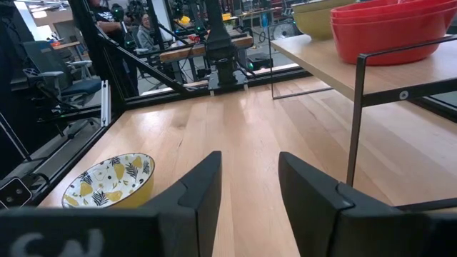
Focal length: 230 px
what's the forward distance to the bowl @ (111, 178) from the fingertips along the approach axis Around 22.0 cm forward.
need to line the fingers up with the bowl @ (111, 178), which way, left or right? Easy: left.
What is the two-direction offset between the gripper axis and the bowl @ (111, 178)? Go 19.7 cm left and 14.4 cm down.
